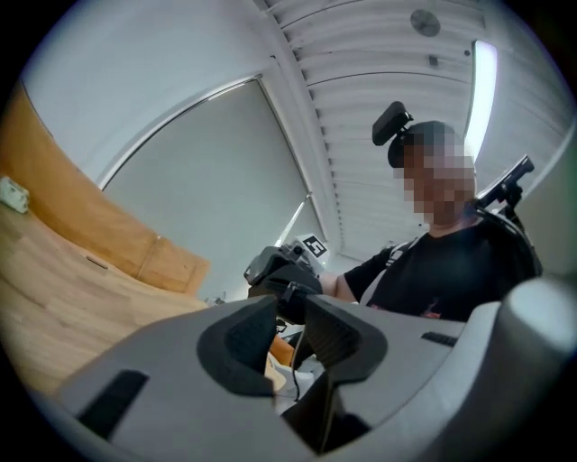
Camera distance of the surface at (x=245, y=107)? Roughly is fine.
That's 96 centimetres.
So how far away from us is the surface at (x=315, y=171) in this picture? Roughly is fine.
189 centimetres from the camera.
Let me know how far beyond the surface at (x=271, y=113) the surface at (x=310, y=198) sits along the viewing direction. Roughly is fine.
Close to 110 centimetres.
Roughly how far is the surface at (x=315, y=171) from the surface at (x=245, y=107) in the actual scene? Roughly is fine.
The distance is about 124 centimetres.
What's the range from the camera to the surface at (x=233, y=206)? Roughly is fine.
The camera is 117 centimetres from the surface at (x=233, y=206).
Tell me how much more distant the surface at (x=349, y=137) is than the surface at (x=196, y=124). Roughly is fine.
Roughly 71 centimetres farther from the camera.
